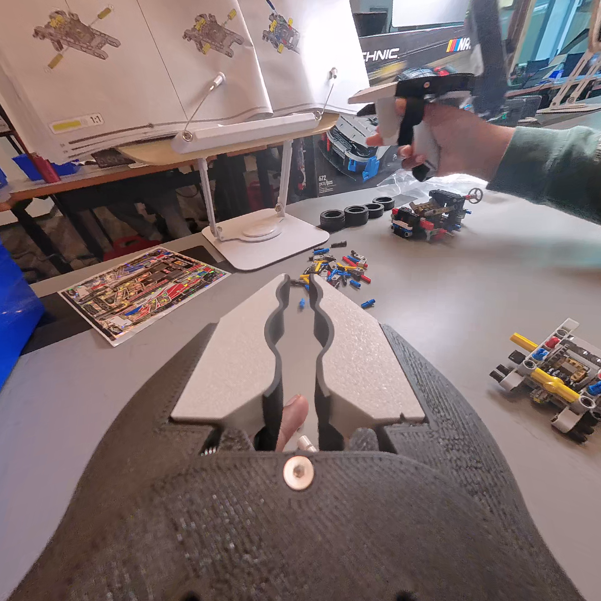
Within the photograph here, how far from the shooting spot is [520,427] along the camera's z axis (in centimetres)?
16.7

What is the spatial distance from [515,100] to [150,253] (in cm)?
96.7

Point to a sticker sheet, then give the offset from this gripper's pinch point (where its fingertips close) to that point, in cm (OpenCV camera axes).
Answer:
[143, 292], offset (-21.5, 0.4, 19.2)

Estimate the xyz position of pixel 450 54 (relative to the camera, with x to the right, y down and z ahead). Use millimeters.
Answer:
(292, -479, 491)

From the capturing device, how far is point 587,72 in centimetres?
93.8

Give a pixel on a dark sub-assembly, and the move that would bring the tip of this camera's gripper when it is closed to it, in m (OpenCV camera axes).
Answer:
[429,216], offset (0.194, -0.112, 0.227)

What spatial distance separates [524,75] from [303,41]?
368.8 centimetres

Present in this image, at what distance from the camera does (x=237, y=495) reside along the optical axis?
4.7 cm

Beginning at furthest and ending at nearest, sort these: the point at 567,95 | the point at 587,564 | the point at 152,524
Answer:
the point at 567,95 > the point at 587,564 > the point at 152,524

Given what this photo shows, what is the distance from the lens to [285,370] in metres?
0.221

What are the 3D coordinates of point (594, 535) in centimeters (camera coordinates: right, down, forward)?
(14.6, 11.6, 12.5)

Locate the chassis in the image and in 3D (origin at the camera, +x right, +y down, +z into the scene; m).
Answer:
[556, 374], at (0.180, 0.052, 0.177)

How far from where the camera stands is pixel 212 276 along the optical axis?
14.16 inches

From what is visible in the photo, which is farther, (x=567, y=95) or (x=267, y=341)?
(x=567, y=95)

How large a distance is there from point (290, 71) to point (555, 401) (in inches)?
17.64

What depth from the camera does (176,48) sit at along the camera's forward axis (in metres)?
0.276

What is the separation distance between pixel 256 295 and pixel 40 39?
34.1cm

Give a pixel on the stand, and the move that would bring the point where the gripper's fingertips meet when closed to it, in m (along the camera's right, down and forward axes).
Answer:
(265, 242), offset (-0.059, -0.083, 0.271)

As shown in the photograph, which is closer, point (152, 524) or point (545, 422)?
point (152, 524)

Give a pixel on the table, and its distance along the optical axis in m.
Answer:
[538, 463], 0.150 m

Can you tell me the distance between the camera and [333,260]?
35.1 centimetres

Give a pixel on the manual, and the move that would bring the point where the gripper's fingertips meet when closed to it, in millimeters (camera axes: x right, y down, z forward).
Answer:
(162,65), offset (-148, -239, 119)

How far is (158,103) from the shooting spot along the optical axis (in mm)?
273
